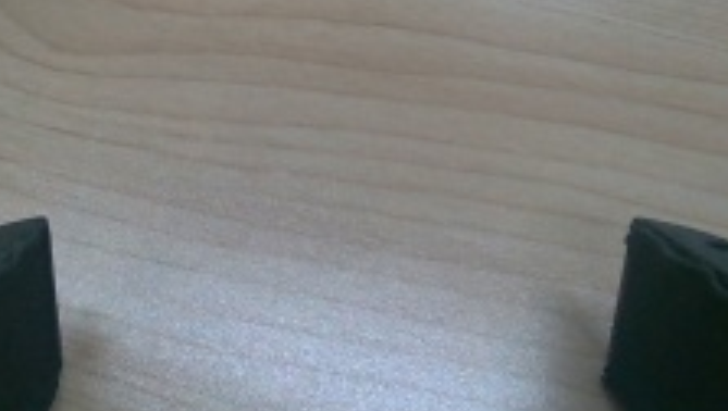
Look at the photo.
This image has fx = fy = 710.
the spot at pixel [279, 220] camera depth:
115 mm
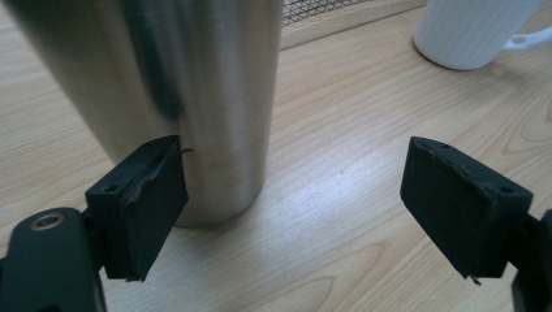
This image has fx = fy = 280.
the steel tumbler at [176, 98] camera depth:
90 mm
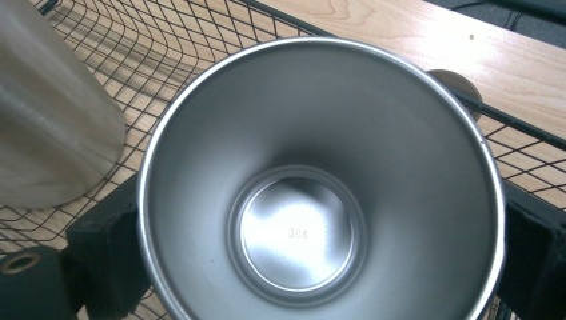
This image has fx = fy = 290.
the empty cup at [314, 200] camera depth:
112 mm
